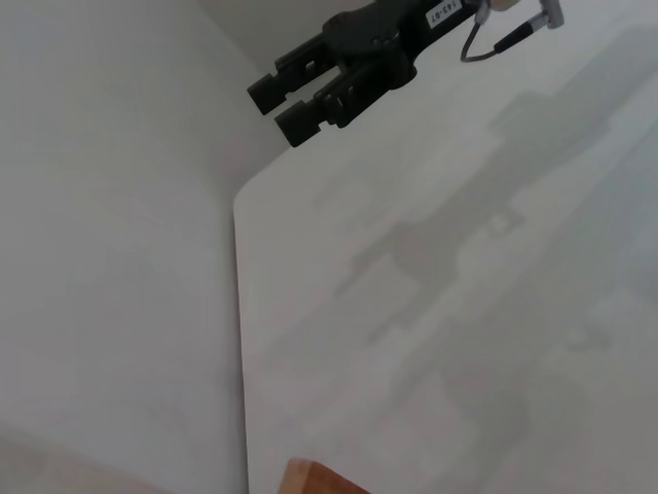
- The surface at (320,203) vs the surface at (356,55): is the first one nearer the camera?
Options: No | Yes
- No
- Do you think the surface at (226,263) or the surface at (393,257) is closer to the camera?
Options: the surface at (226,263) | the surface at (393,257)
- the surface at (393,257)
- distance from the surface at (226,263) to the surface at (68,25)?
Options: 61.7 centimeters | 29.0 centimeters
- 29.0 centimeters
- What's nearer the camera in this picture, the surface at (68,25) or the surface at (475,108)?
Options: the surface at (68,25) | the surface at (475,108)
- the surface at (475,108)
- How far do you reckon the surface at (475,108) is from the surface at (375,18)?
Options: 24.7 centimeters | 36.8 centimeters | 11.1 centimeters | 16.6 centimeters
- 24.7 centimeters
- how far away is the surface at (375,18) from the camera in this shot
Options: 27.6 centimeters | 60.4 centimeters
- 27.6 centimeters
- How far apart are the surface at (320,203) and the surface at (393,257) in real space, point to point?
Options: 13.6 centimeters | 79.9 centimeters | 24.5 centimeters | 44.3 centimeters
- 13.6 centimeters
